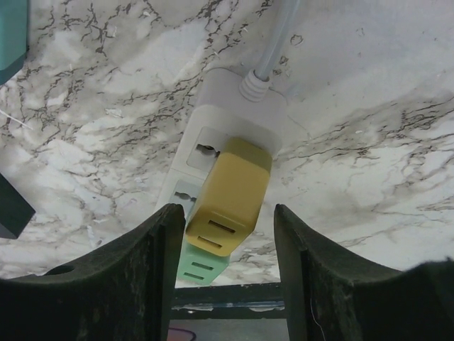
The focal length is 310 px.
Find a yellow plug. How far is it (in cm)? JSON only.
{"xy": [224, 216], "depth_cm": 13.2}
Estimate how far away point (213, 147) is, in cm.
16.5
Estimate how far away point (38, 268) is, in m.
0.456
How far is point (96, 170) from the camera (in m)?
0.247
